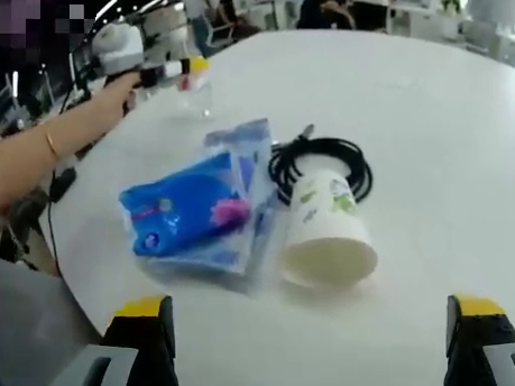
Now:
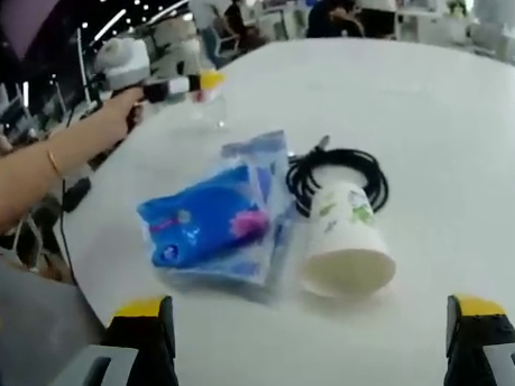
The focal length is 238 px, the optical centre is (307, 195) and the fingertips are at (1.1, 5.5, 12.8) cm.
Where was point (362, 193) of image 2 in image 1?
[345, 182]
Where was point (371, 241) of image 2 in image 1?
[352, 230]
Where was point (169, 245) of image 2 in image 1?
[151, 233]
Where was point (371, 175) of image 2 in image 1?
[355, 165]
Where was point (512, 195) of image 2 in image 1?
[500, 191]
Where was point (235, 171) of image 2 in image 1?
[217, 158]
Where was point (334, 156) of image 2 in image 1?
[318, 145]
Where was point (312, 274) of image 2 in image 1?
[292, 263]
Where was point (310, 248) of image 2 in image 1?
[289, 236]
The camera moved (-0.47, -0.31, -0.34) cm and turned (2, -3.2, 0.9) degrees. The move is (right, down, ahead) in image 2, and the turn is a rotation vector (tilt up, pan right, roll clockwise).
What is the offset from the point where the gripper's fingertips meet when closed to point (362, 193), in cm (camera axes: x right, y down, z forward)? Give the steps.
Same point in image 1: (345, 182)
Lens distortion: small
With the camera's turn undone = (345, 182) rotated by (-2, 3.2, -0.9) degrees = (359, 190)
Shift in x = 359 - 362 = -3 px, too small to triangulate
Depth ≈ 20.3 cm
Right of the camera = (x - centre x) * depth / focal length = (362 - 307) * 20.3 / 238 = 4.7 cm
Down from the camera = (y - centre y) * depth / focal length = (193 - 195) * 20.3 / 238 = -0.2 cm
Offset = (right, down, depth) - fingertips = (4.7, -0.2, 20.3) - (1.1, 5.5, 12.8) = (3.6, -5.7, 7.5) cm
Is that point where the fingertips would close? no
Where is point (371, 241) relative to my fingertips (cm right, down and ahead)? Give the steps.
Same point in image 1: (352, 230)
Lens distortion: small
With the camera's turn undone = (352, 230) rotated by (-2, 3.2, -0.9) degrees = (367, 238)
Shift in x = 367 - 371 = -4 px, too small to triangulate
Depth ≈ 14.8 cm
Right of the camera ≈ 4.1 cm
Down from the camera ≈ 3.0 cm
Offset = (right, down, depth) - fingertips = (4.1, 3.0, 14.8) - (1.1, 5.5, 12.8) = (3.0, -2.5, 2.0) cm
Is that point where the fingertips would close? no
